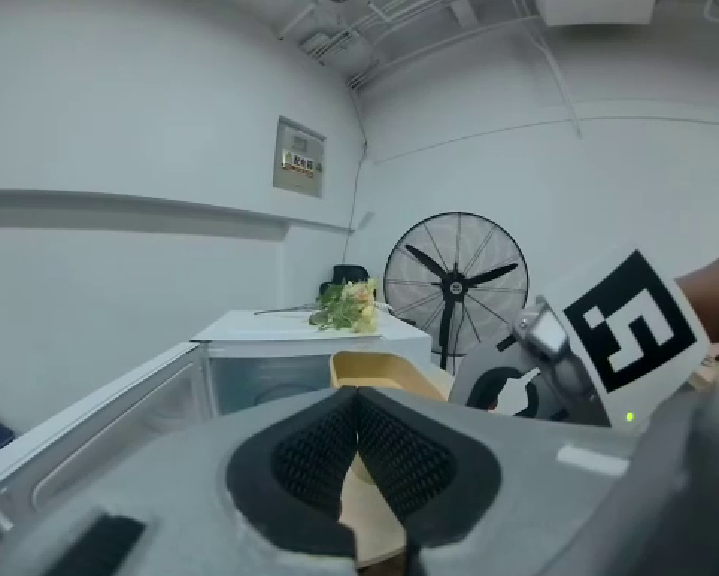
In the depth comparison of point 482,248 and point 428,172, the closer one is point 482,248.
In the depth comparison of the container at pixel 385,372 and point 223,135, the closer one is the container at pixel 385,372.
In the depth comparison of point 208,115 and point 370,242, the closer one is point 208,115.
